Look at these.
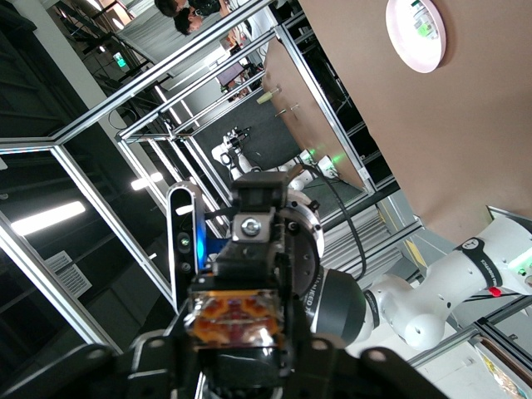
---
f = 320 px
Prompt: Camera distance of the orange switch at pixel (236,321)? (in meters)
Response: About 0.12 m

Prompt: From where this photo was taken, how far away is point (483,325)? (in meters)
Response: About 1.59 m

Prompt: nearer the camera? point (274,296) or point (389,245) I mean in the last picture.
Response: Point (274,296)

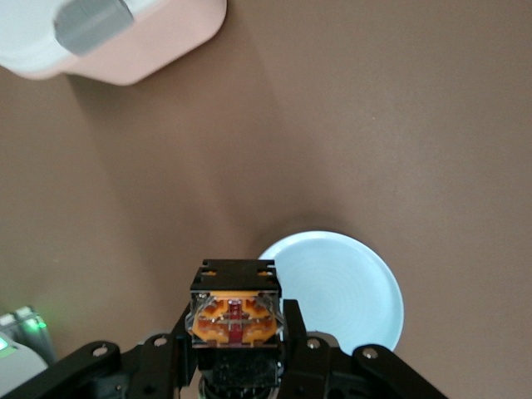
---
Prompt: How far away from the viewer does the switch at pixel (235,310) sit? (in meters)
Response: About 0.12 m

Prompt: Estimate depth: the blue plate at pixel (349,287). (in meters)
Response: About 0.38 m

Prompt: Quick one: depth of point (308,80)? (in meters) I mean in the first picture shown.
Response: About 1.98 m

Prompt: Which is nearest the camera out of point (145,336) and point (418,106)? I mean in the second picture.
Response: Point (418,106)

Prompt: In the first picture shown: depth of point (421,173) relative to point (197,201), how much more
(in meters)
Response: About 0.90 m

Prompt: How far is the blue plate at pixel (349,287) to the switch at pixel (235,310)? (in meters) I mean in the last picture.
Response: About 0.29 m

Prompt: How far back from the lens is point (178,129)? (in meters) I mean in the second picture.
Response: About 0.42 m

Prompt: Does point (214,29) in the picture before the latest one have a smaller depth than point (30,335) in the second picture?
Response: Nope

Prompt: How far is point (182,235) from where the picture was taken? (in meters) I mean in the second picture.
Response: About 0.43 m

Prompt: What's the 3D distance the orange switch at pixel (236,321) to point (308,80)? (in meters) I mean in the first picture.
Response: About 2.04 m

